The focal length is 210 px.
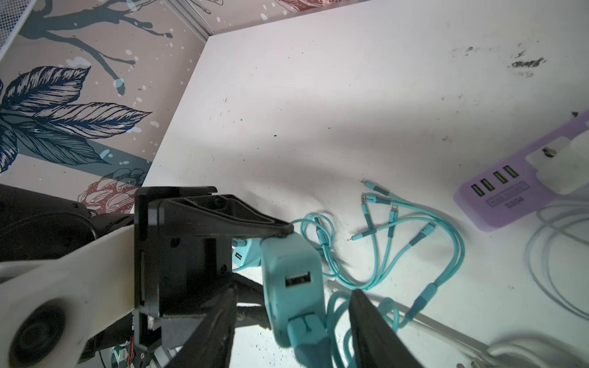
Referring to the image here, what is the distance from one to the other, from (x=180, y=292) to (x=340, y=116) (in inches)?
12.27

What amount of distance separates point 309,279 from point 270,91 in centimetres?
42.8

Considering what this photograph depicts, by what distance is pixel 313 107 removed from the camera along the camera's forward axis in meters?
0.383

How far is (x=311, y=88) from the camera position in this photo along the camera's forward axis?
1.306ft

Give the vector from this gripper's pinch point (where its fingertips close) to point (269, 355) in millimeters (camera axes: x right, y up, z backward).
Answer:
(-33, -185, -202)

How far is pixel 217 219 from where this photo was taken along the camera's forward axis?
0.412ft

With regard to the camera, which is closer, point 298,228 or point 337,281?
point 337,281

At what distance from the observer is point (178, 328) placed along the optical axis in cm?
12.6

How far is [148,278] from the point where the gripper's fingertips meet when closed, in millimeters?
99

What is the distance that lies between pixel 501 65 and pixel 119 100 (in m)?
0.842

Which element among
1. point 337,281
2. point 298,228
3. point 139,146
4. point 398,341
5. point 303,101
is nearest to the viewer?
point 398,341

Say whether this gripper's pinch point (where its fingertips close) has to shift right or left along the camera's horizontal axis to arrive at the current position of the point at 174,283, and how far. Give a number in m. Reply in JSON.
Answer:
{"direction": "left", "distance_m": 0.078}

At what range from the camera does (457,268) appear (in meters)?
0.222

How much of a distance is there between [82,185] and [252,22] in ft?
2.146

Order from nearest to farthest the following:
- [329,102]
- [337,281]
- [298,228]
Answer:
[337,281] < [298,228] < [329,102]

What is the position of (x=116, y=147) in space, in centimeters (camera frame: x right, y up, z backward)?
(-53.3, 9.2, -62.0)

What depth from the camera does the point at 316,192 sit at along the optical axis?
1.089 ft

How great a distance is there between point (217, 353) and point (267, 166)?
13.25 inches

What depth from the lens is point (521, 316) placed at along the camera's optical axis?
0.626 ft

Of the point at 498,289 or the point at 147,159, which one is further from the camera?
the point at 147,159

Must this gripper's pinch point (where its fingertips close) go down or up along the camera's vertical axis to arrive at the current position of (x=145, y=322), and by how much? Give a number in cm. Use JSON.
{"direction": "down", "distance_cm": 3.9}

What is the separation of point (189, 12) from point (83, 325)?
2.742 ft

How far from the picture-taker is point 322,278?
0.099 m

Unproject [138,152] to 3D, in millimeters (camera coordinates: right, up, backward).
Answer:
(-501, 84, -666)

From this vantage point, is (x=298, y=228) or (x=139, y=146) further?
(x=139, y=146)

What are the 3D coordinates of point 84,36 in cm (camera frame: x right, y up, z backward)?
(-52.7, 34.2, -52.0)

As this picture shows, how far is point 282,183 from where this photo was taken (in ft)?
1.212
